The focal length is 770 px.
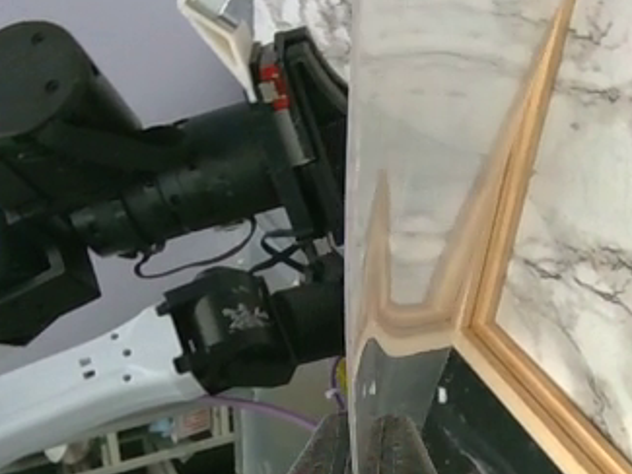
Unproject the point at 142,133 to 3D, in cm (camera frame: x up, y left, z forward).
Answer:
(4.8, 8.0, 37.8)

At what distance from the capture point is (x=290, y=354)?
577 millimetres

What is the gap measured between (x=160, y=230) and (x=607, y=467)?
0.261 meters

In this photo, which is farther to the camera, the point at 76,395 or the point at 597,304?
the point at 76,395

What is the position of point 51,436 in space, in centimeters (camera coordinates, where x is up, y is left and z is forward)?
(-14.2, 18.6, 54.9)

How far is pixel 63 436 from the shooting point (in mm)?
552

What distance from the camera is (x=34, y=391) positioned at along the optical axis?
54.8 centimetres

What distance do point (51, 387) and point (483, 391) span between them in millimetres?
300

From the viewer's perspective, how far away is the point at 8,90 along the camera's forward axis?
340 millimetres

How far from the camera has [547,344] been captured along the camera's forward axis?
41.3cm

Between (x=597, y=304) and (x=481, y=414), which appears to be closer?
(x=597, y=304)

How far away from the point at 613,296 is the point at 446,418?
20.1cm

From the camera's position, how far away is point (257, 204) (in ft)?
1.306

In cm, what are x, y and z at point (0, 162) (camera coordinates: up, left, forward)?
(3.1, 13.3, 34.7)

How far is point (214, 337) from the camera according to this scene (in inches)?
21.69

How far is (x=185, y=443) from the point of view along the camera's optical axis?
283.3cm

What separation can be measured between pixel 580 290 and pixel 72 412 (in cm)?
35.9

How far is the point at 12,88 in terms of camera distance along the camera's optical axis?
1.115 ft

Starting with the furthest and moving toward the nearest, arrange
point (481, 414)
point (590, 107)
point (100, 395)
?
point (100, 395) > point (481, 414) > point (590, 107)

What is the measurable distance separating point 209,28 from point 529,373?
250mm

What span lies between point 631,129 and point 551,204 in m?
0.069

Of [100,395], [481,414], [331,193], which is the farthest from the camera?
[100,395]
